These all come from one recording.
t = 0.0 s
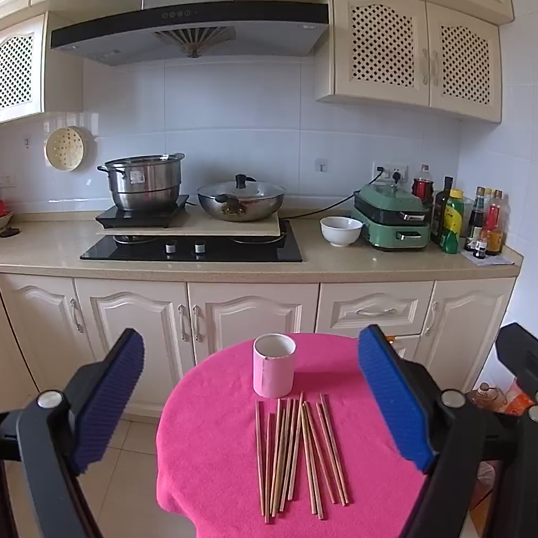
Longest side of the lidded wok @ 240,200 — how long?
about 30.4 cm
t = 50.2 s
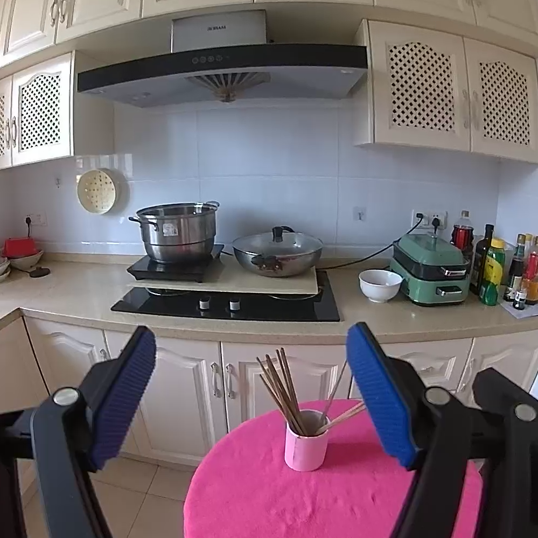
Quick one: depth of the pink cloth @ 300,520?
about 41.9 cm
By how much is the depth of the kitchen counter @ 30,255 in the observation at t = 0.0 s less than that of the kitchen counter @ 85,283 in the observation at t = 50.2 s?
21.3 cm
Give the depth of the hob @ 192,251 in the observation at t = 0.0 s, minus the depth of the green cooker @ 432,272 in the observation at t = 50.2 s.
16.4 cm
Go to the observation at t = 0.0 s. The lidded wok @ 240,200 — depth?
about 107.1 cm
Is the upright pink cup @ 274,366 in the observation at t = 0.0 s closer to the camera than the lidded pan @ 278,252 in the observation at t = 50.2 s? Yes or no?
yes
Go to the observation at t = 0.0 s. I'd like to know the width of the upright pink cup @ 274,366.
about 7.9 cm
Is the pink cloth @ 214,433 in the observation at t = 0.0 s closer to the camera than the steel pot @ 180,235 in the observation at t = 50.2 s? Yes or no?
yes
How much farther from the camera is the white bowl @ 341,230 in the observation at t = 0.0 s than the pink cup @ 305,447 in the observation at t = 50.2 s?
60.4 cm
